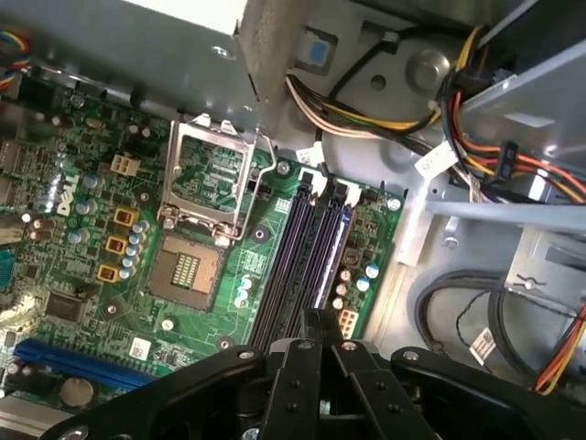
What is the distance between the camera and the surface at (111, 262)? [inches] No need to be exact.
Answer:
9
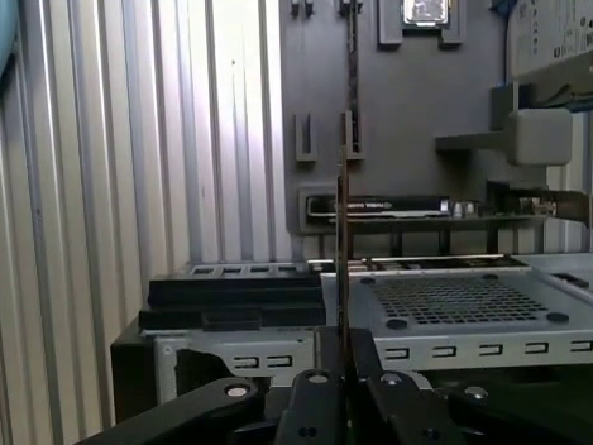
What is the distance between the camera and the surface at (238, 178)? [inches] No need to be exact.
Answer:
15
